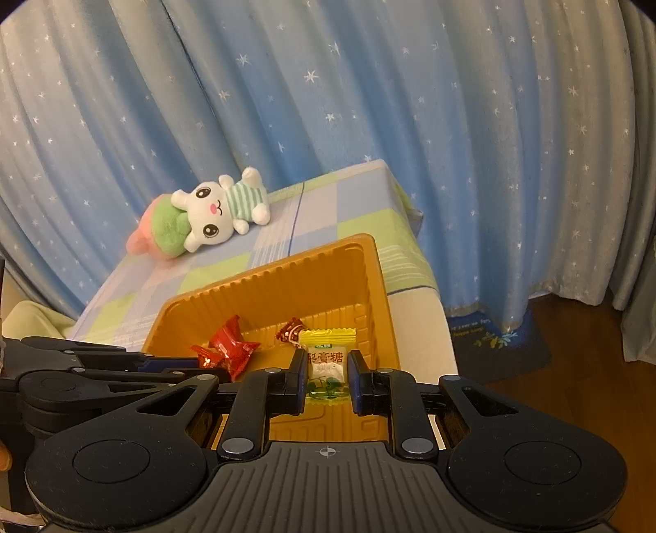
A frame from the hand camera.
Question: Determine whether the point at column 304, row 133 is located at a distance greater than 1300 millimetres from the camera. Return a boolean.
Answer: False

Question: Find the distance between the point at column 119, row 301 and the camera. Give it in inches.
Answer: Depth: 23.1 inches.

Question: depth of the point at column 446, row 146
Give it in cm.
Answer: Roughly 68.1 centimetres from the viewpoint.

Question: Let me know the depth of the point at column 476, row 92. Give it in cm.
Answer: Somewhere near 53.6 centimetres.

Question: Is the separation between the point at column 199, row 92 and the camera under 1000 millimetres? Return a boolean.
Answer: True

